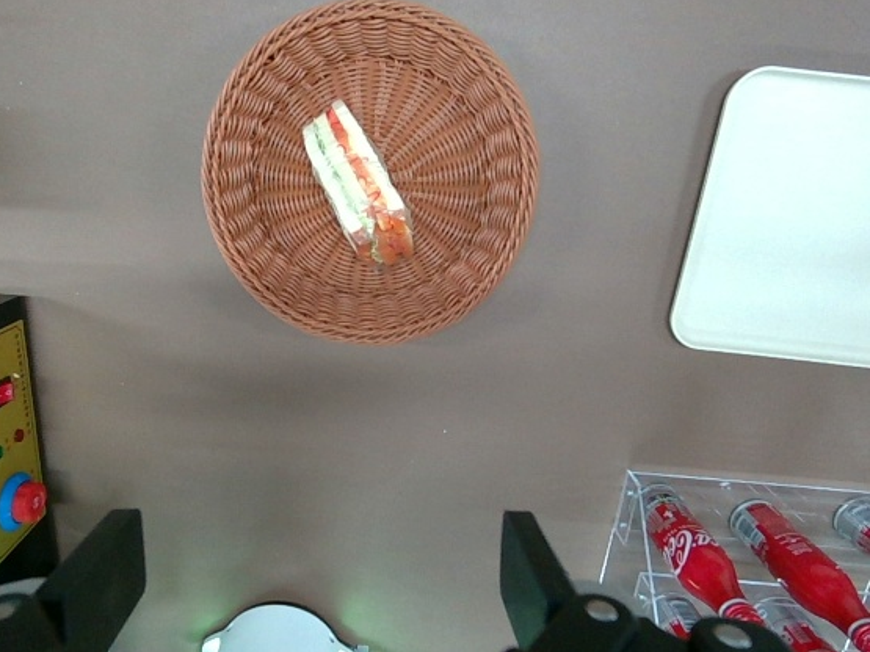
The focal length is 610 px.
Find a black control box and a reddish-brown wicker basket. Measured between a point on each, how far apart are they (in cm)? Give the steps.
Black control box: at (0, 460), depth ≈ 59.0 cm
Reddish-brown wicker basket: at (261, 240), depth ≈ 57.7 cm
Difference across the image ≈ 33.3 cm
Depth difference = 59.0 − 57.7 = 1.3 cm
Total distance = √(difference across the image² + depth difference²) = √(33.3² + 1.3²) = 33.3 cm
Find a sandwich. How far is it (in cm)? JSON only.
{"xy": [356, 182], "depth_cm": 47.8}
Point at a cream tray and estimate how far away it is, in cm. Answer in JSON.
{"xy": [792, 223], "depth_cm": 57.7}
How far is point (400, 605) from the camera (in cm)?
72.4
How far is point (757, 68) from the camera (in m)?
0.542
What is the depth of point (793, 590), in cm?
58.2
